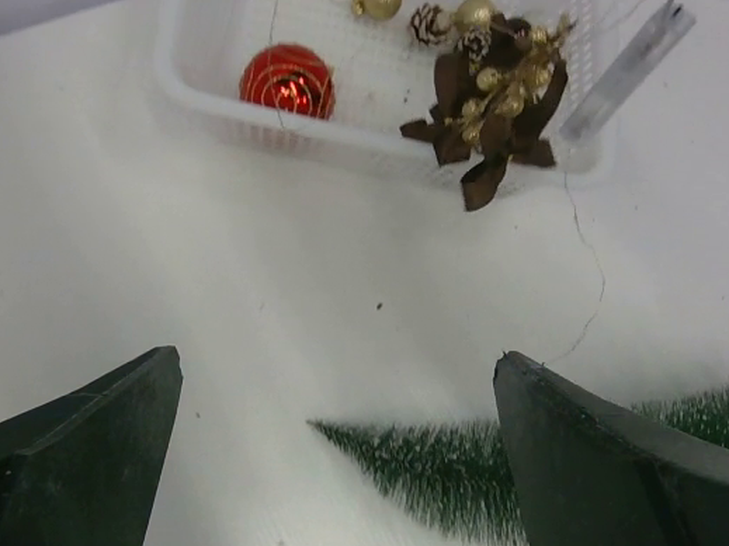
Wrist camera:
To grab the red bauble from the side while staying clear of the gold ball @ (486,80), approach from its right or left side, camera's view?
left
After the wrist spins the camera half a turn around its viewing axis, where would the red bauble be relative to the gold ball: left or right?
right
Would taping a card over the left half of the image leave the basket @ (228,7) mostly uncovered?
no
